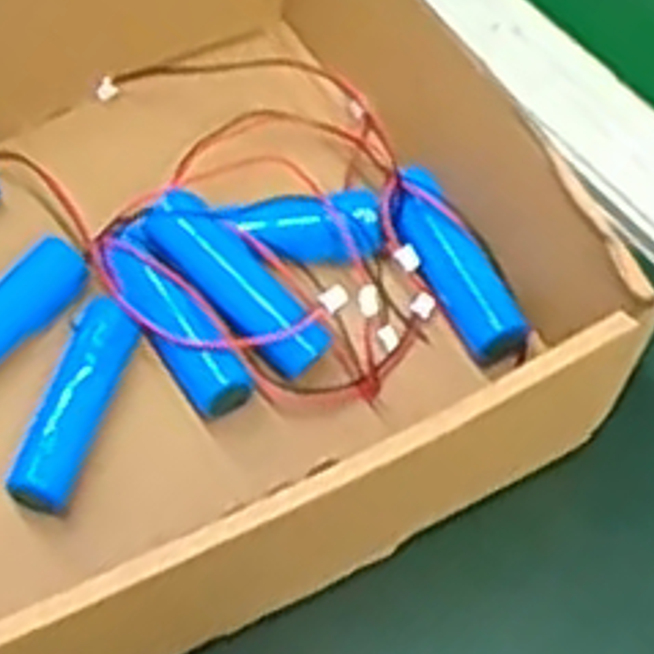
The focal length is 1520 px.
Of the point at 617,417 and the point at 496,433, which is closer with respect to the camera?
the point at 496,433

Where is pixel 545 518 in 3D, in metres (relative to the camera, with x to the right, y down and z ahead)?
(0.061, 0.054, 0.443)

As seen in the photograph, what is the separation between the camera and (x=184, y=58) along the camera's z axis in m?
0.536

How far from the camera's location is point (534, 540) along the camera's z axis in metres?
0.440

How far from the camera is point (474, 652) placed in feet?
1.385

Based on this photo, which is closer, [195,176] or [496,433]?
[496,433]

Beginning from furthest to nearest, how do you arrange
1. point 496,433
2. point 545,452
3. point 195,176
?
point 195,176 → point 545,452 → point 496,433

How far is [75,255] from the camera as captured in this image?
0.477m

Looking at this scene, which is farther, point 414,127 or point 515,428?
point 414,127

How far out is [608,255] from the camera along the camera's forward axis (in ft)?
1.421

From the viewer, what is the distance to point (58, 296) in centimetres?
47.2

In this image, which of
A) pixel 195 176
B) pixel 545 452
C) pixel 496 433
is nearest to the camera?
pixel 496 433

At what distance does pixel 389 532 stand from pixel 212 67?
0.655 ft

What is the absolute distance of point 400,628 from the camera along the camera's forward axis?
0.425 meters

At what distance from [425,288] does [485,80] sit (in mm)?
67

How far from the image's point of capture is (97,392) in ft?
1.470

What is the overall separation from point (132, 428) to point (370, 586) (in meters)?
0.084

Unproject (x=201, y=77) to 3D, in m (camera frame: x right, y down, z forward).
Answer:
(-0.044, -0.088, 0.532)

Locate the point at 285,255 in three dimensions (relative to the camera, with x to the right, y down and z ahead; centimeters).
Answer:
(-1.3, -2.3, 48.3)

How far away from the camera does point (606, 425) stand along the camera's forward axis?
45.4 centimetres

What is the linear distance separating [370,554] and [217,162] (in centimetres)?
14.9

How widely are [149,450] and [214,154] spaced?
0.110 meters

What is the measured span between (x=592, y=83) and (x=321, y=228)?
12.8cm
